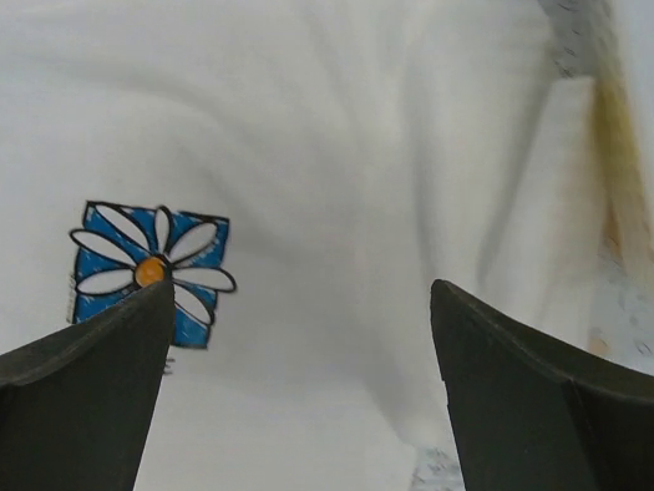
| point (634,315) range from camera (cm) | 24.8 |
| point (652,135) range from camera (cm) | 13.3 |
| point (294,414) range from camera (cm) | 25.3 |
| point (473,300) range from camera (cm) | 12.5 |
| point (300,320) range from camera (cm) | 24.6 |
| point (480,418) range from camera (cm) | 11.0 |
